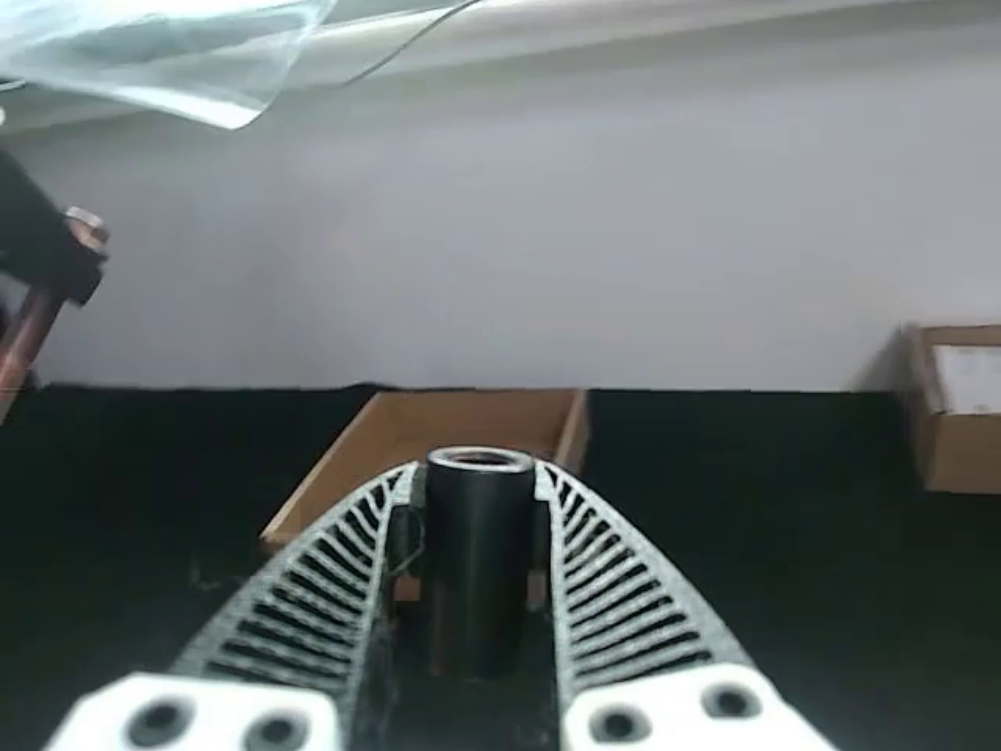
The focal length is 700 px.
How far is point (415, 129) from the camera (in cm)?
47.5
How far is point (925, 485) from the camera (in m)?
0.39
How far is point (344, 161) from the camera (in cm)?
50.0
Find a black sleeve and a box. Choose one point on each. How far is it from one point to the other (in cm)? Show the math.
Black sleeve: pixel (473, 548), depth: about 11.9 cm
Box: pixel (455, 427), depth: about 49.3 cm
Gap across the image: about 3.7 cm
Depth gap = 49.3 - 11.9 = 37.4 cm
Straight-line distance = sqrt(gap across the image^2 + depth gap^2) = sqrt(3.7^2 + 37.4^2) = 37.6 cm
